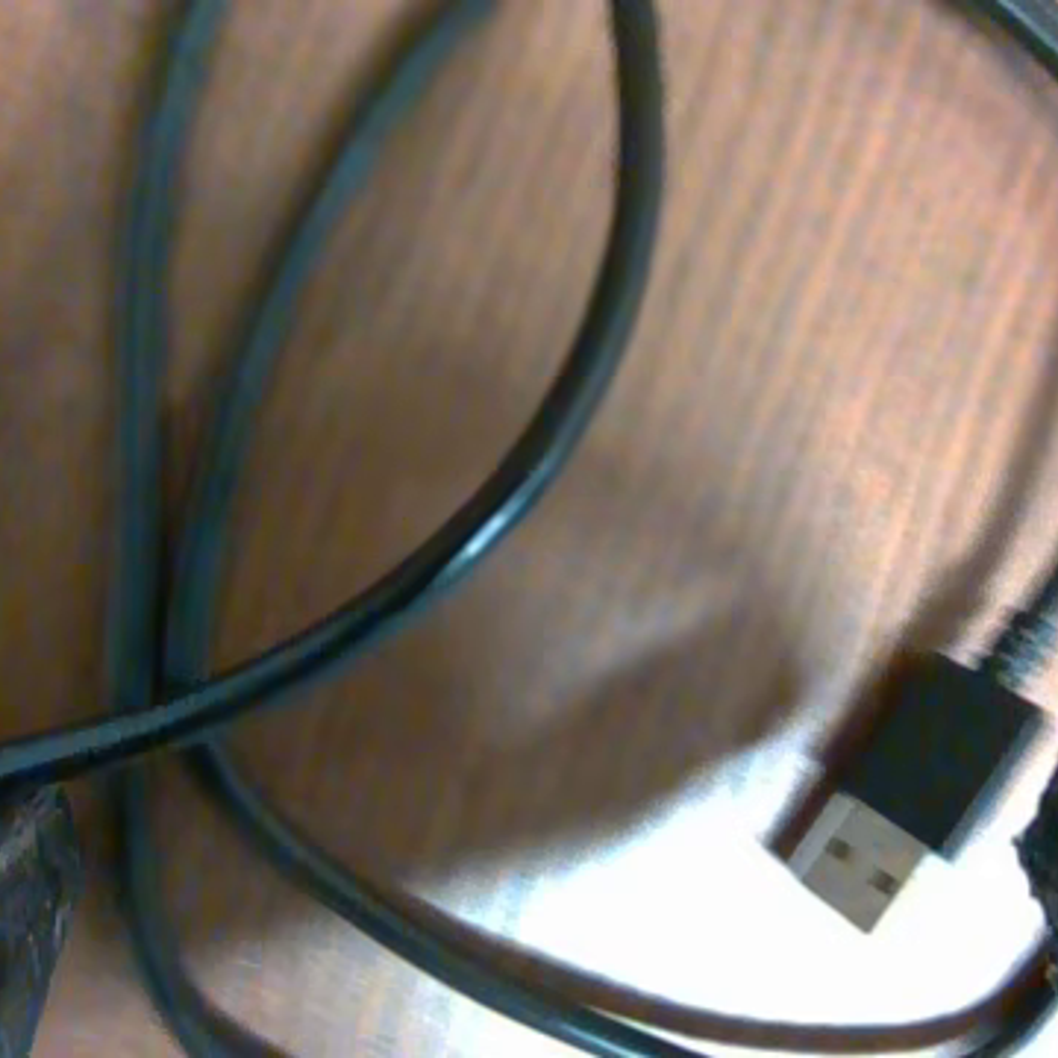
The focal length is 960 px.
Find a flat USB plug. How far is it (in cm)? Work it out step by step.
Location: (924, 780)
Edge pixels: (827, 906), (994, 683)
Size in the image = √((994 − 827)² + (906 − 683)²) = 279 px
Real size ≈ 3.4 cm
Depth = focal length × real size ÷ size in the image = 960 × 3.4 ÷ 279 = 11.7 cm
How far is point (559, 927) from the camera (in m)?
0.11
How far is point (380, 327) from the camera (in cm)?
10.5
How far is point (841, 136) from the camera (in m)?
0.12
